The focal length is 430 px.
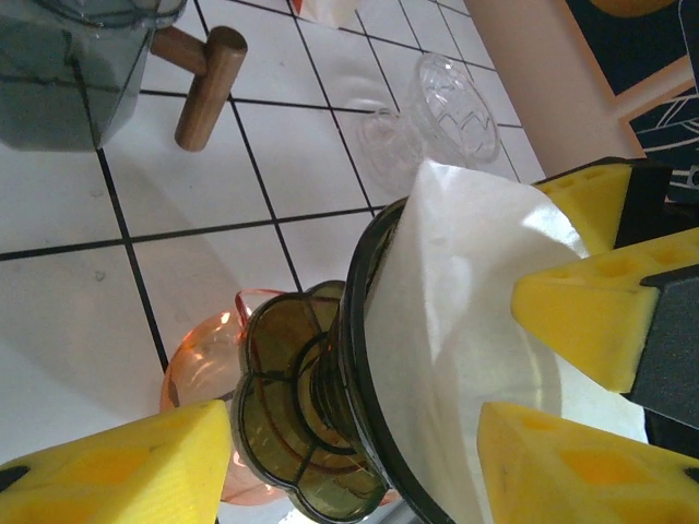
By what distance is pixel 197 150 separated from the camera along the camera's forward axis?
0.872 ft

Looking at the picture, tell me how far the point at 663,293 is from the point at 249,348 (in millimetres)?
130

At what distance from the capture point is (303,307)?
0.589 feet

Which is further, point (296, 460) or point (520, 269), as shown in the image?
point (296, 460)

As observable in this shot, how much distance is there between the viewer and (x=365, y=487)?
166 millimetres

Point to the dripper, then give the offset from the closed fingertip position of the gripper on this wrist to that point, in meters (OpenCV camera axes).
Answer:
(311, 421), offset (-0.015, 0.025, 0.069)

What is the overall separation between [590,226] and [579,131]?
56.0 cm

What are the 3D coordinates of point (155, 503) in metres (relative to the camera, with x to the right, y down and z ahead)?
(-0.027, 0.034, 0.061)

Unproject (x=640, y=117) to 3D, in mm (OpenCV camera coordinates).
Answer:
(412, -207, 601)

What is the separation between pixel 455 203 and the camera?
11.1cm

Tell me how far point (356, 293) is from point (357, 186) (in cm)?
28.4

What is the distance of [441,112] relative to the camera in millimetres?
399

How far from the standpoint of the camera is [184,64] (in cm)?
21.6

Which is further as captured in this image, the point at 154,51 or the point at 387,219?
the point at 154,51

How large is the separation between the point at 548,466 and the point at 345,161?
1.097 feet

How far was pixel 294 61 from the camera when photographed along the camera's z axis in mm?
379

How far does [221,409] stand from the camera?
89 mm

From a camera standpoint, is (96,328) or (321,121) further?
(321,121)

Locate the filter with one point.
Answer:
(459,328)
